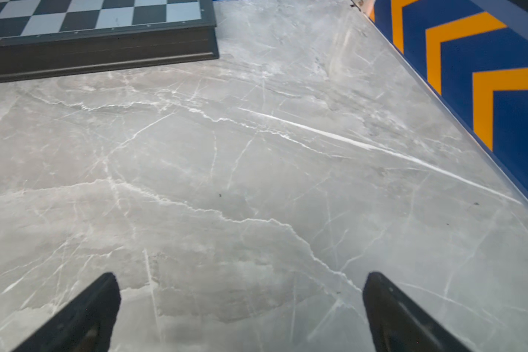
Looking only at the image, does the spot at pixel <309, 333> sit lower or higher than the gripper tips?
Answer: Lower
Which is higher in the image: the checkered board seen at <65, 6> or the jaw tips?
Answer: The checkered board seen at <65, 6>
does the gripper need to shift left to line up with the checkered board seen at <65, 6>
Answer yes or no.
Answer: Yes
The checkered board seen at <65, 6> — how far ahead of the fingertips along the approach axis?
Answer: 24.7 centimetres
